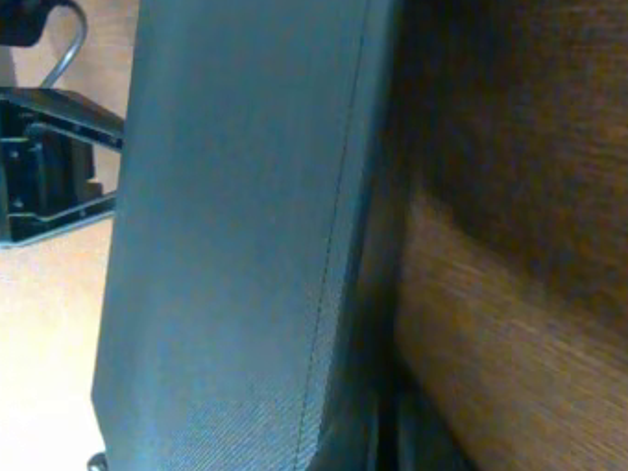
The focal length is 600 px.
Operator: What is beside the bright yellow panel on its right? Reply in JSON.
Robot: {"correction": "the panel is dark grey, not bright yellow", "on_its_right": "a brown surface"}
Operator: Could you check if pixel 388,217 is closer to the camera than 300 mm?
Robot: yes
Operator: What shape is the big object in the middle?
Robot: It is a long, roughly rectangular shape with straight sides.
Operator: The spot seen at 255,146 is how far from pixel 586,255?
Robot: About 80 mm apart.
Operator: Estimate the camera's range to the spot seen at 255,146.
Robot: Roughly 144 mm from the viewpoint.
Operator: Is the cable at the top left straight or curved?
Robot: Curved
